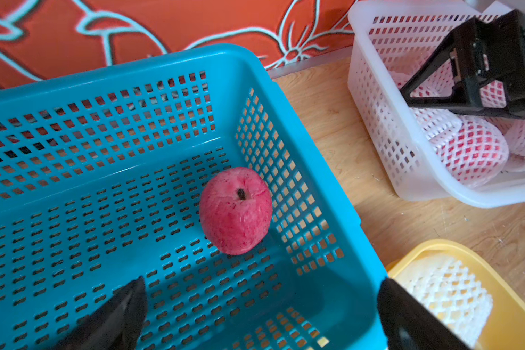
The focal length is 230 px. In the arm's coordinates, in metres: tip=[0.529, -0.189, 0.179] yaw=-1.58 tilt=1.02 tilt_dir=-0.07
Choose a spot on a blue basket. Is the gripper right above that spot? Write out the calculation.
Blue basket: pixel (141, 65)
Going straight down, the gripper lands at: (246, 302)
Gap right in the image ≈ -0.105 m
Gap up in the image ≈ 0.169 m
Image right, in the arm's axes = (cos(yaw), sin(yaw)) = (cos(-1.58), sin(-1.58)) = (-0.009, -1.000)
Image up, in the arm's axes = (-sin(yaw), cos(yaw)) = (1.000, -0.009)
Move = gap right × image right + gap up × image up = -0.105 × (-0.009, -1.000) + 0.169 × (1.000, -0.009) = (0.170, 0.103) m
New position = tip + move = (0.529, -0.189) + (0.170, 0.103) = (0.699, -0.086) m
Length of the move = √(0.170² + 0.103²) = 0.199 m
Lined up (within 0.02 m)? 0.199 ≥ 0.02, so no
